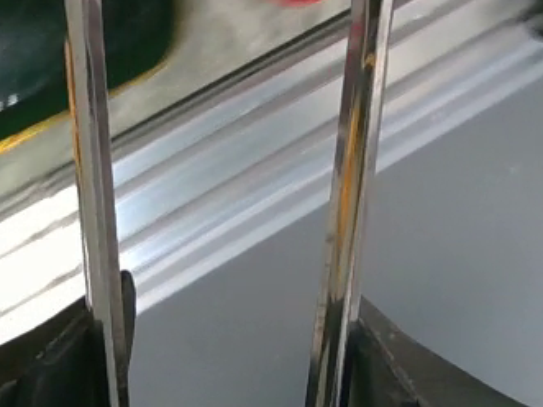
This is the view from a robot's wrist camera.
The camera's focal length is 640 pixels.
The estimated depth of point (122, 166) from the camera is 31.9 centimeters.
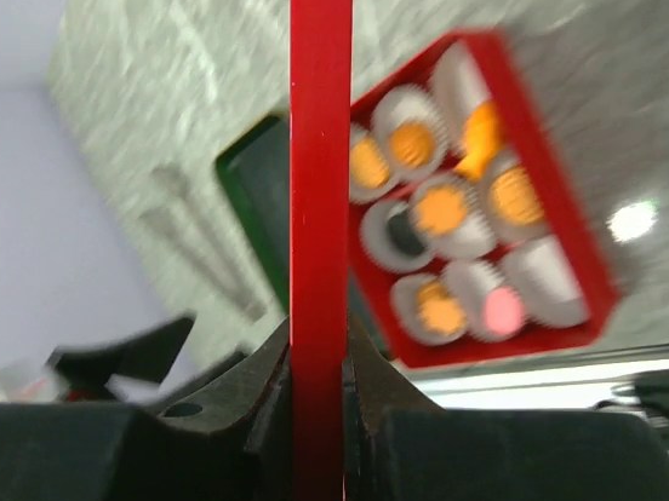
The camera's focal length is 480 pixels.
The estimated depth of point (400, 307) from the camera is 48.9 centimeters.
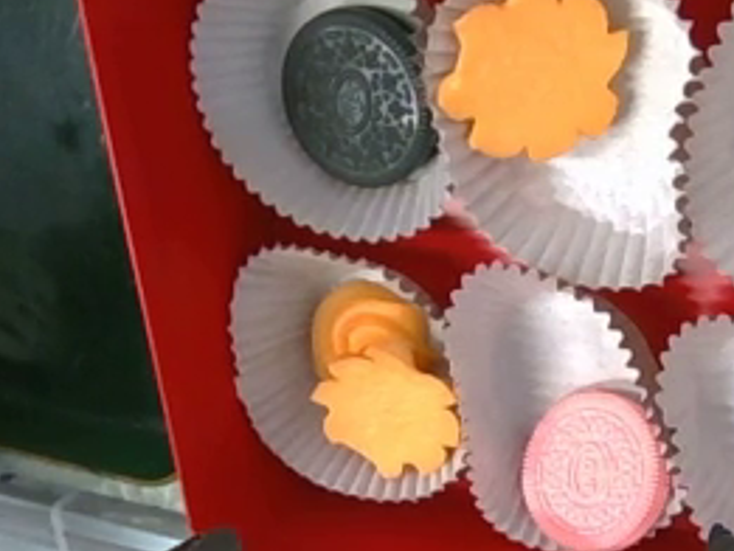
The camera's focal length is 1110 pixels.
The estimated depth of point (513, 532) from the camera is 30.4 centimeters.
